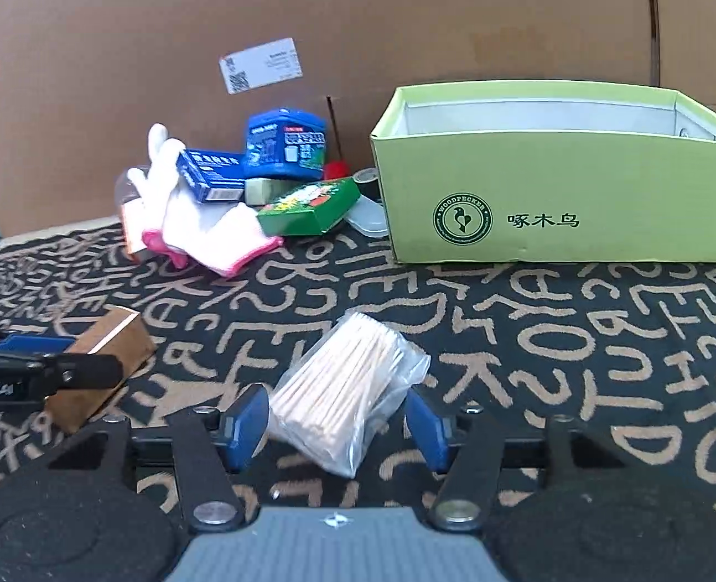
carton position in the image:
column 133, row 343
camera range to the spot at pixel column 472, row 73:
332 mm
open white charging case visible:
0
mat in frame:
1
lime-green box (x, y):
column 563, row 206
